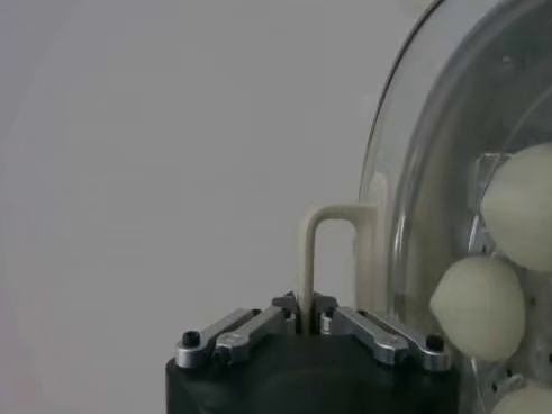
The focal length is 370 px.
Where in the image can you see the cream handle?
(307,250)

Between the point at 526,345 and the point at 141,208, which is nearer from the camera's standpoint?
the point at 526,345

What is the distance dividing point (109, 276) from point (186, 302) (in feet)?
0.383

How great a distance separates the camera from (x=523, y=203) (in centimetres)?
19.7

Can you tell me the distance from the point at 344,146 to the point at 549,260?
357mm

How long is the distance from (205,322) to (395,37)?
0.493 metres

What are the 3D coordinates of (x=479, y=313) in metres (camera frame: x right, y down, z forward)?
(0.139, 0.073, 0.247)

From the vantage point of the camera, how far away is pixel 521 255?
209 millimetres

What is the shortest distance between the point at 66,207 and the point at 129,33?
269mm

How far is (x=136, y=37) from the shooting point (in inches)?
21.41

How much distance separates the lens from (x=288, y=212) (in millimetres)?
533

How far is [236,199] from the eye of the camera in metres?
0.536

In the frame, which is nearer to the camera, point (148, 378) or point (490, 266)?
point (490, 266)

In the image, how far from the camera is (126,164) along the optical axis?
54.2 centimetres

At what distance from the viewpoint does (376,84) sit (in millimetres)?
530

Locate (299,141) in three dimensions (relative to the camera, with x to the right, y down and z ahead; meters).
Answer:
(0.034, -0.095, 0.534)

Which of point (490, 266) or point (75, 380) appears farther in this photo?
point (75, 380)

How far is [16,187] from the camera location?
1.781 feet
